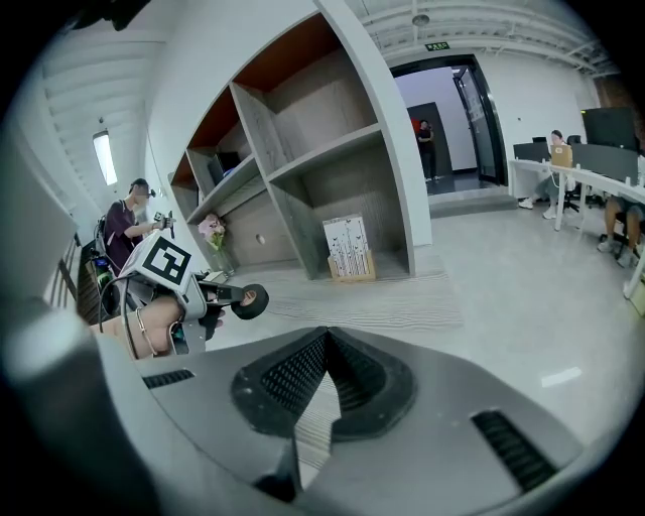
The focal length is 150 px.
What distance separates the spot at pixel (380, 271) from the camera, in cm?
33.5

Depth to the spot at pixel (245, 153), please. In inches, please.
17.3

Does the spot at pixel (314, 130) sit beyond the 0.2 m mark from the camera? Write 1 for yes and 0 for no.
1

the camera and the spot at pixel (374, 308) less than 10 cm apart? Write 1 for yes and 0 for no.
0

